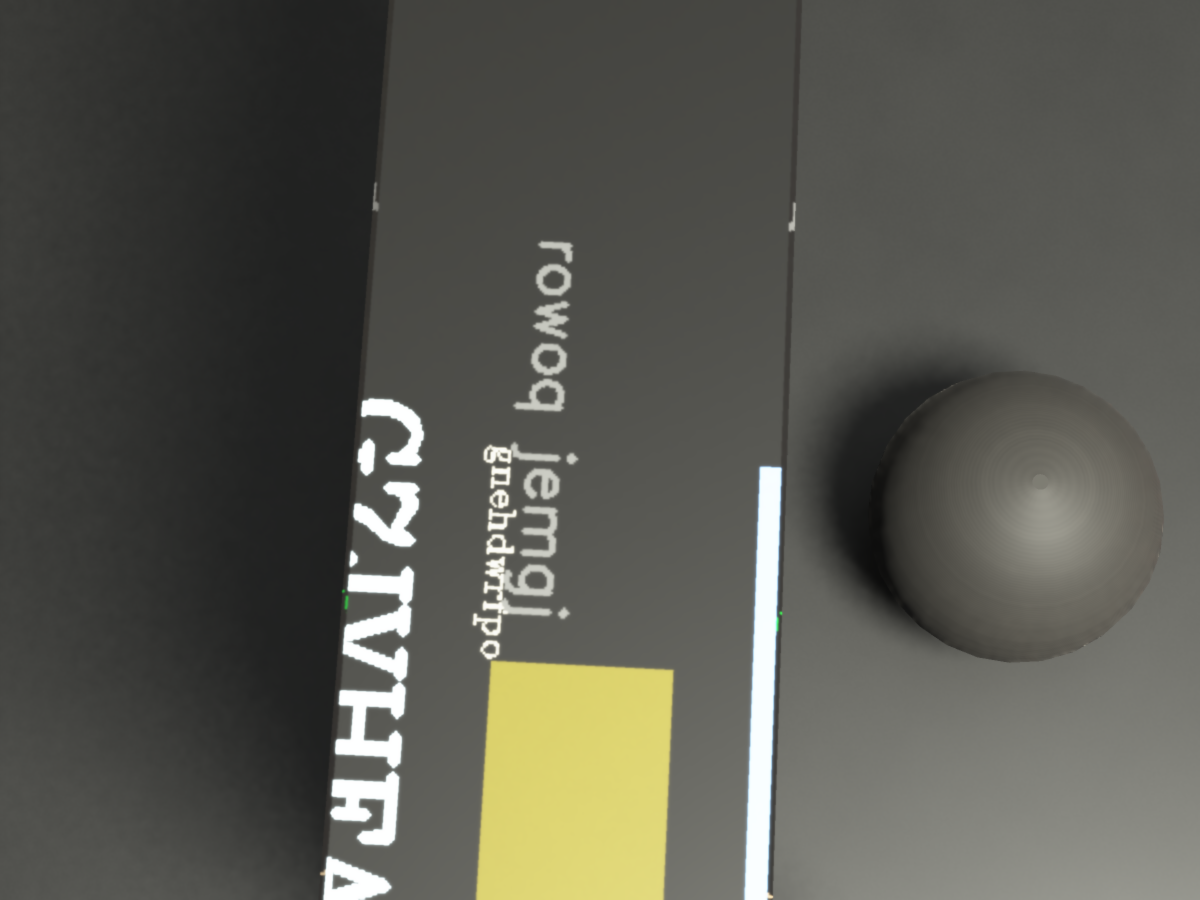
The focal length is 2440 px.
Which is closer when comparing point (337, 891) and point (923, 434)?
point (337, 891)

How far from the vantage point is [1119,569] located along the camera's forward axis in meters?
0.533

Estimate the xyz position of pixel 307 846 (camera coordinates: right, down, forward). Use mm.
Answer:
(-69, 93, 573)

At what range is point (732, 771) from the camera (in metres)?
0.295

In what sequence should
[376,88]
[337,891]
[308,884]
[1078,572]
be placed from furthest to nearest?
1. [376,88]
2. [308,884]
3. [1078,572]
4. [337,891]

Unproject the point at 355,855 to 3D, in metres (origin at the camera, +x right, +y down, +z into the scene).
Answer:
(-0.029, 0.049, 0.293)

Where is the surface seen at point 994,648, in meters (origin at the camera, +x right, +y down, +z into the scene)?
(0.088, 0.044, 0.544)

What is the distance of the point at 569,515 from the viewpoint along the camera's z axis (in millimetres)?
303

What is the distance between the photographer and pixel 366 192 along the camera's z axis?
61.3 cm

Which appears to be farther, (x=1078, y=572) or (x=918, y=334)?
(x=918, y=334)

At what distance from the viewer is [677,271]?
311 mm

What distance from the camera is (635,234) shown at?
31.2cm

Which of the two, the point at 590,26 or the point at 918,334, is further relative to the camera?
the point at 918,334

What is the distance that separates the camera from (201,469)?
1.953ft

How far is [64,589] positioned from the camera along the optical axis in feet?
1.928

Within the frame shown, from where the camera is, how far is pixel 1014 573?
527 millimetres

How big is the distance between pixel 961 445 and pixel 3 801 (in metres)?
0.239

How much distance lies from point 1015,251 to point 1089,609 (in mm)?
113

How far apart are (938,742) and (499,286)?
0.978 ft

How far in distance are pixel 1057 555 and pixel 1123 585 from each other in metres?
0.020

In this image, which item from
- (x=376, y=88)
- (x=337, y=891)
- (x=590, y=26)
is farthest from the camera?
(x=376, y=88)

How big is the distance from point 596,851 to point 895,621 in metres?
0.302

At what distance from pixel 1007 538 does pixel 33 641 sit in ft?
0.764
